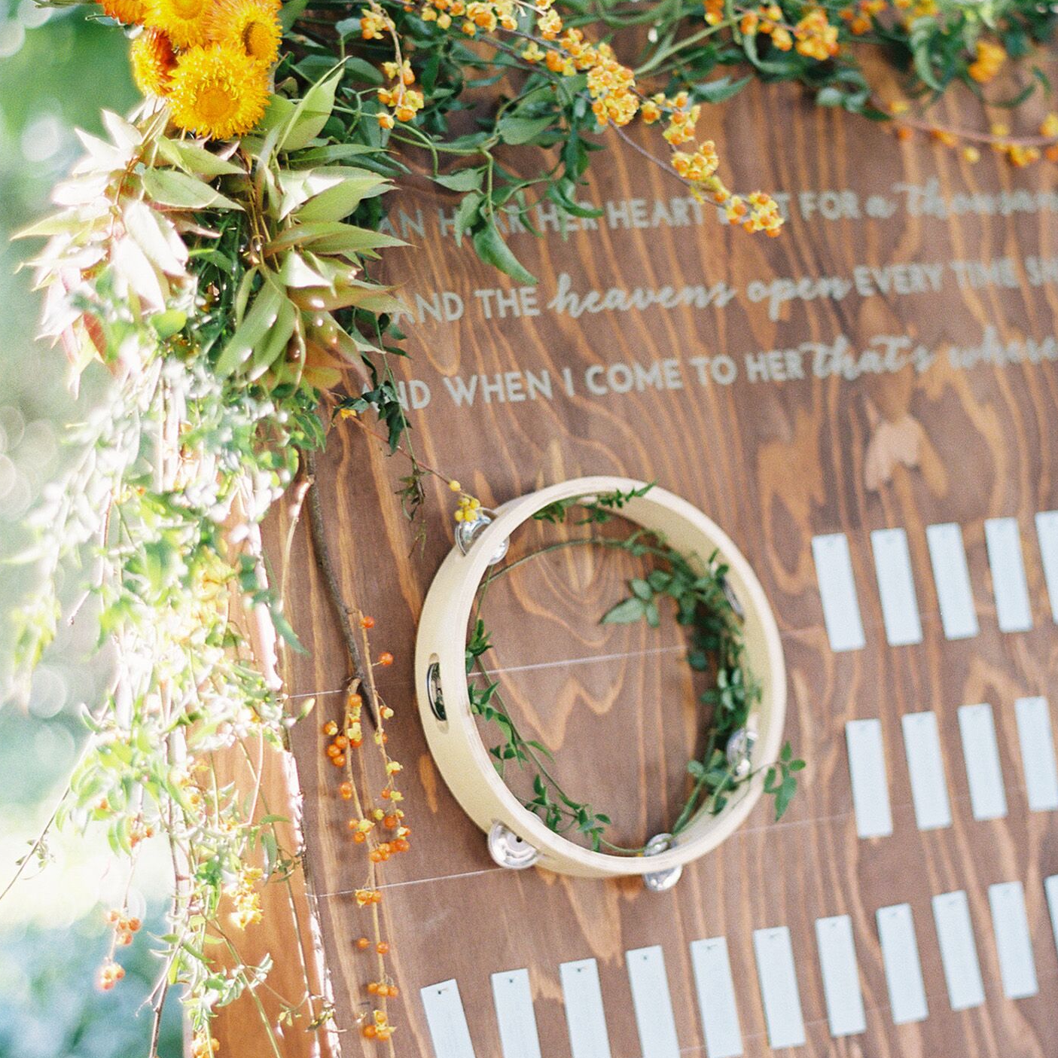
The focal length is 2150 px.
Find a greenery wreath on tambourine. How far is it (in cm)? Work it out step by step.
Location: (638, 606)
Opposite edges: (573, 500), (696, 815)
Size in the image = √((696 − 573)² + (815 − 500)²) = 338 px
Physical size ≈ 19.9 cm
Depth = focal length × physical size / size in the image = 2150 × 19.9 / 338 = 126.6 cm
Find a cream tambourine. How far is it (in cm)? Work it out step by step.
Location: (461, 725)
Opposite edges: (567, 483), (596, 876)
Size in the image = √((596 − 567)² + (876 − 483)²) = 394 px
Physical size ≈ 22.0 cm
Depth = focal length × physical size / size in the image = 2150 × 22.0 / 394 = 120.1 cm
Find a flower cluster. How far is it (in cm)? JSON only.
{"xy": [195, 23], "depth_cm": 110.9}
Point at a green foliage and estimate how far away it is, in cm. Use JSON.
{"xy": [641, 19], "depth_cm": 129.2}
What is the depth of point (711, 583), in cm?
126.5
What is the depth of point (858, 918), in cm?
130.8
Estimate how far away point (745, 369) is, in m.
1.325
